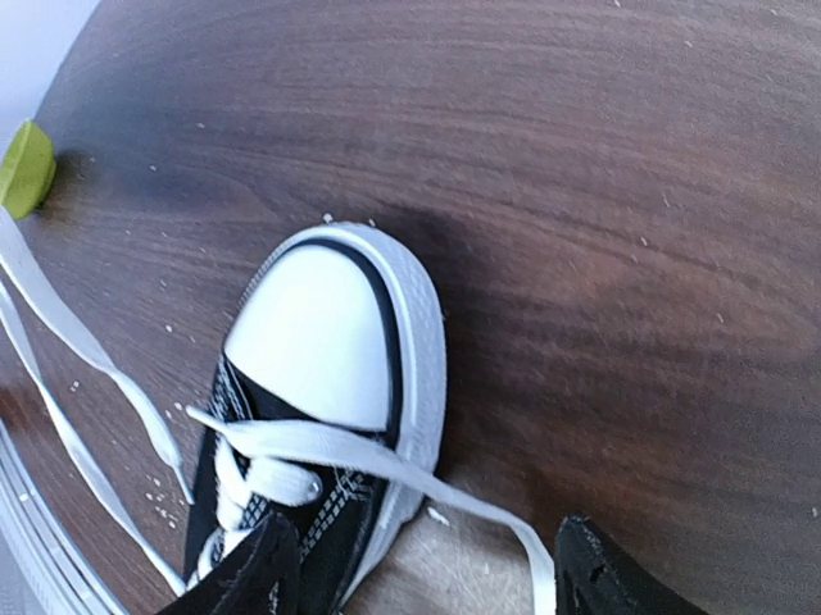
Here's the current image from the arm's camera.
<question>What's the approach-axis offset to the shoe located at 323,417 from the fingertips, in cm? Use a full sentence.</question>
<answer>The fingertips would draw even with the shoe located at 323,417 after a forward move of 2.9cm.</answer>
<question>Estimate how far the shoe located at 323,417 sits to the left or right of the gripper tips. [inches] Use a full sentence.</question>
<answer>The TCP must translate sideways to align with the shoe located at 323,417, by 1.1in to the left.</answer>
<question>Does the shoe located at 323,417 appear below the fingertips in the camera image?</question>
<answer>No.</answer>
